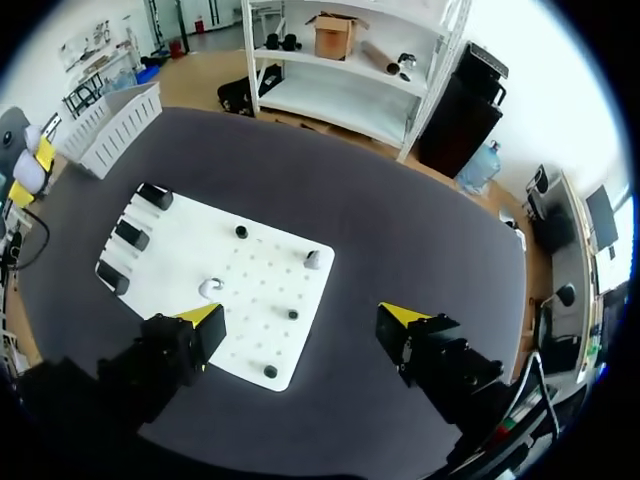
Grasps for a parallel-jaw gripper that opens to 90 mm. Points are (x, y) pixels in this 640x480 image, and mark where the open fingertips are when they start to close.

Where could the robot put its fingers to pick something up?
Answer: [[296, 255], [329, 266]]

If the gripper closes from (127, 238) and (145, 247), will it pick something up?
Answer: No

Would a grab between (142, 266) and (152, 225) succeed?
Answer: Yes

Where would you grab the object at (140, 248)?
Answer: [[144, 268], [152, 223]]

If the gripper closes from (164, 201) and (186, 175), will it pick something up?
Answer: No

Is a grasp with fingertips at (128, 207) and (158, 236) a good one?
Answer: No

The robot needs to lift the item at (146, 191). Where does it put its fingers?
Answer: [[149, 213], [166, 187]]

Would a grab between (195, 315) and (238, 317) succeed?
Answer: No

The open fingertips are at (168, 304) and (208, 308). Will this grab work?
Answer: No

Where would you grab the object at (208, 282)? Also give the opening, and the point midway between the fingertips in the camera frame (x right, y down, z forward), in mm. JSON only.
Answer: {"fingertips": [[197, 291], [232, 296]], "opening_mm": 38, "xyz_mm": [-91, 59, 187]}

